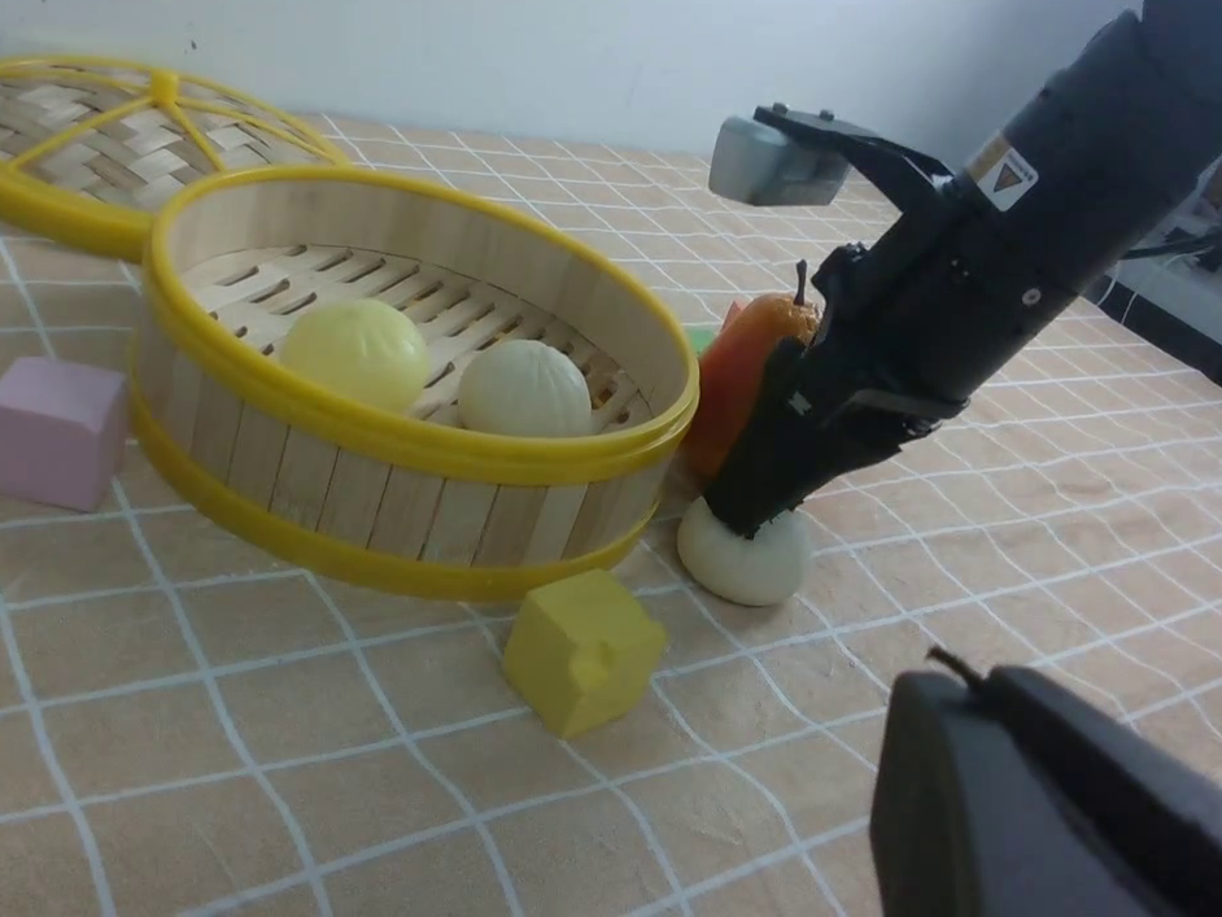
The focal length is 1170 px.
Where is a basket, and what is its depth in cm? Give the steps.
Position in the image: (432, 510)
Edges: (143, 318), (670, 455)
Size in pixels = √((670 − 143)² + (455 − 318)²) = 545 px
Actual size ≈ 19.2 cm
Depth = focal length × actual size ÷ size in pixels = 1170 × 19.2 ÷ 545 = 41.2 cm
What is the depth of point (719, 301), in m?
0.726
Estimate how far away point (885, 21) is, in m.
1.036
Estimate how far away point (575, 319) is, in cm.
55.4
